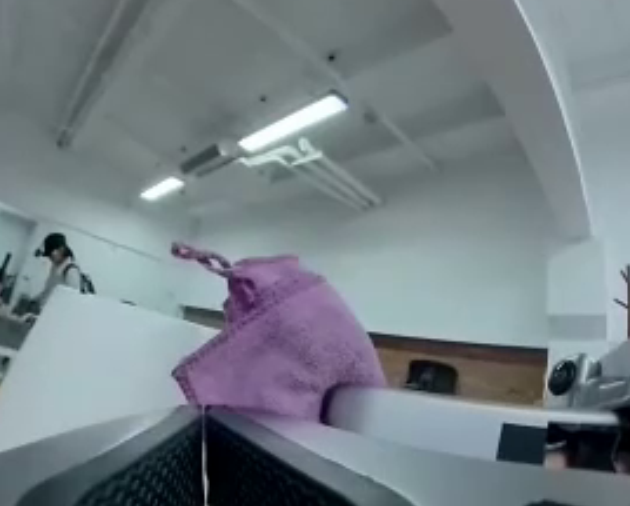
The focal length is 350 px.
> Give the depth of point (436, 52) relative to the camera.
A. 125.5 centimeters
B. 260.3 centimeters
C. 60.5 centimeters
B
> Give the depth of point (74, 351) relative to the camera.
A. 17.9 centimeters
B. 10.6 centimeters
A
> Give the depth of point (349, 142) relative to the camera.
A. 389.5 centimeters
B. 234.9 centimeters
A
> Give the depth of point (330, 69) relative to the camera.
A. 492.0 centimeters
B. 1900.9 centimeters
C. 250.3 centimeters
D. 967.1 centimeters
C
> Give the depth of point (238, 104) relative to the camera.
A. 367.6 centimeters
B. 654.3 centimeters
A
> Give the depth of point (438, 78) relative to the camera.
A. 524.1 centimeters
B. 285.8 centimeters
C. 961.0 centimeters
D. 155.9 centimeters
B
